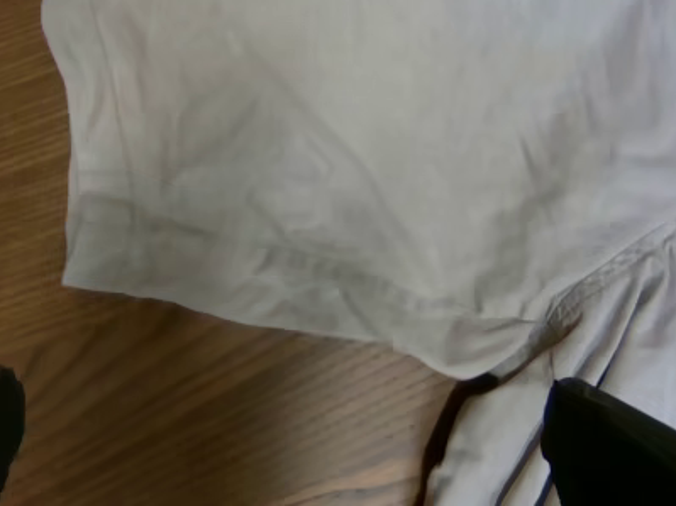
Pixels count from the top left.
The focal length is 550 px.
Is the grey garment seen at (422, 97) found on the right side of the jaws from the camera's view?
yes
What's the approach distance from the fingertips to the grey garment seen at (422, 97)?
21.6 centimeters in the pointing direction.
